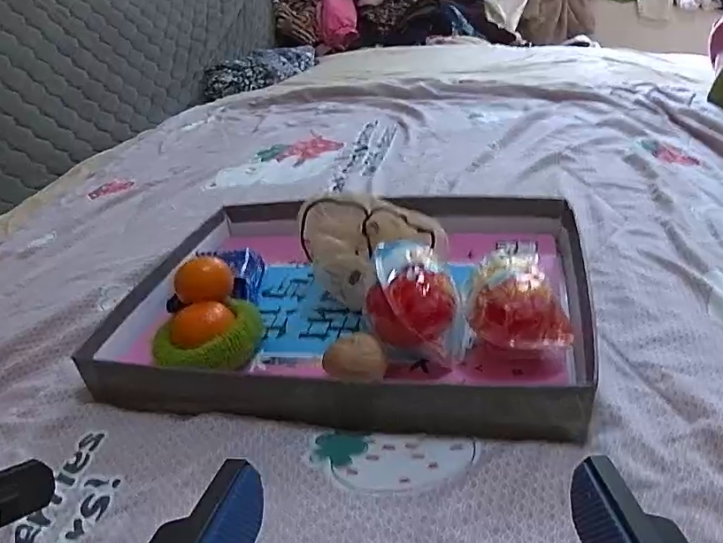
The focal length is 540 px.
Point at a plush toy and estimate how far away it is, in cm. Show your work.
Pixel: (342, 236)
Opposite edges: (314, 267), (410, 208)
Apparent span = sqrt((410 - 314)^2 + (267 - 208)^2) = 113 px
Actual span: about 7.5 cm
Distance from the camera = focal length * actual span / apparent span = 540 * 7.5 / 113 = 35.8 cm
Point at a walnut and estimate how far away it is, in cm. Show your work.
Pixel: (353, 358)
Opposite edges: (323, 357), (385, 357)
Apparent span = 385 - 323 = 62 px
Actual span: about 3.2 cm
Distance from the camera = focal length * actual span / apparent span = 540 * 3.2 / 62 = 27.9 cm
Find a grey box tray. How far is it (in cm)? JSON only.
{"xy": [338, 405], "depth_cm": 25.8}
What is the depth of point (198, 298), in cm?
32.2
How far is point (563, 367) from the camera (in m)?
0.283
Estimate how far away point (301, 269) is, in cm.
40.7
